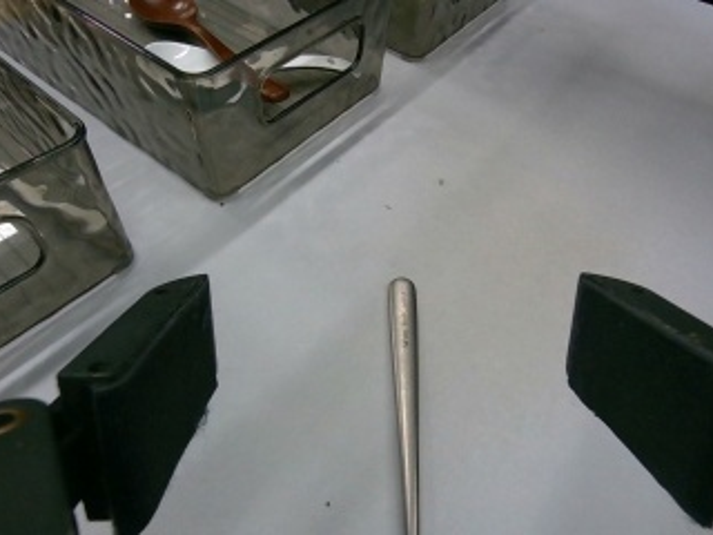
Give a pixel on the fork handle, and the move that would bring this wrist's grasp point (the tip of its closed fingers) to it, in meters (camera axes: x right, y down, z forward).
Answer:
(402, 391), offset (0.010, 0.045, 0.092)

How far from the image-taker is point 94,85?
26.2 cm

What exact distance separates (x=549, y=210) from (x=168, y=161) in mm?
214

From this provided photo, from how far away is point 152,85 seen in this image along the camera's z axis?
0.219 meters

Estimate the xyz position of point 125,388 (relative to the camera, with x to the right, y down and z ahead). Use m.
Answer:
(-0.031, 0.016, 0.064)

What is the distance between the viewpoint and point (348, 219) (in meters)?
0.260

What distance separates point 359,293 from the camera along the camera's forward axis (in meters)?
0.234

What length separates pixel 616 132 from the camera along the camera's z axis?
12.73 inches

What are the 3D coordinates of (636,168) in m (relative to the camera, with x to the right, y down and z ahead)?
(0.176, -0.063, 0.304)

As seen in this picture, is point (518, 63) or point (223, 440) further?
point (518, 63)

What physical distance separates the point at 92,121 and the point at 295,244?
6.06 inches

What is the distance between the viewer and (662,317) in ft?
0.254

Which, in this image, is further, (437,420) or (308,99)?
(308,99)

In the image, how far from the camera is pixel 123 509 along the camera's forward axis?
0.068 meters

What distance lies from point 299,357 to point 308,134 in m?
0.141

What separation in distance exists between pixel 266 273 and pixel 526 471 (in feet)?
0.473

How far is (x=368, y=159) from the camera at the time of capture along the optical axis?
0.289 metres

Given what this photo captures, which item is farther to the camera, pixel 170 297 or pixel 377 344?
pixel 377 344
